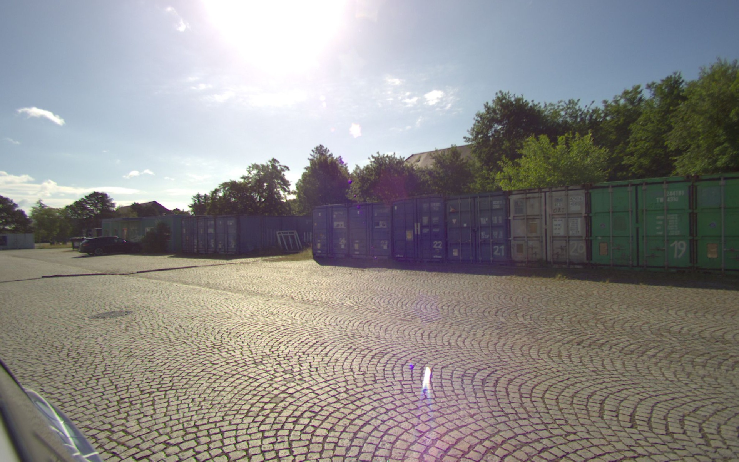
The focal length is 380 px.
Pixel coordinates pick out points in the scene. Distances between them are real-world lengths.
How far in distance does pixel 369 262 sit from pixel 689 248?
34.3 ft

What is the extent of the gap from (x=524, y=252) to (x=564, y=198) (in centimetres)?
212

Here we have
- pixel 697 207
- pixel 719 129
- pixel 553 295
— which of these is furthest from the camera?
pixel 719 129

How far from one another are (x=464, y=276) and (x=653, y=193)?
5.66 metres

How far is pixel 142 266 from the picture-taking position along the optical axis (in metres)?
19.2

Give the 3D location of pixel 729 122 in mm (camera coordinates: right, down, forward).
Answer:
(26140, -7434, 27422)

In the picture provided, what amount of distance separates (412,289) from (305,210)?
4867cm

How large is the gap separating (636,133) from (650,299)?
39225 millimetres

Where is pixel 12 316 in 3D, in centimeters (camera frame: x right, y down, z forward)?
(-658, 157, 719)

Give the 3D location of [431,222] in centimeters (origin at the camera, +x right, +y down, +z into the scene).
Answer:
(268, -29, 1522)

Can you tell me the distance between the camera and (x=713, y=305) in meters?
6.54

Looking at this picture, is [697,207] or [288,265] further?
[288,265]

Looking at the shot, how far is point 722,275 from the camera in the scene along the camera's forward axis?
30.9 feet

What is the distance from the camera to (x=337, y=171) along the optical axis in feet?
191

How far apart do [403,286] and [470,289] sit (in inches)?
64.9

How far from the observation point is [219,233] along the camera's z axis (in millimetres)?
25610

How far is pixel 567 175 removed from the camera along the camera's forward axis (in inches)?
696

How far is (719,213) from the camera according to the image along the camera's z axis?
984 cm

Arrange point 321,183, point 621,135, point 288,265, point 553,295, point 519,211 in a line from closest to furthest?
point 553,295
point 519,211
point 288,265
point 621,135
point 321,183

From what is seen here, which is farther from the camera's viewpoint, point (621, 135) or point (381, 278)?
point (621, 135)

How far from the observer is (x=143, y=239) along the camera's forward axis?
3099cm

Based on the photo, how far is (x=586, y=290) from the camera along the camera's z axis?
324 inches

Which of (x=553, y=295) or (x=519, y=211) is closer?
(x=553, y=295)
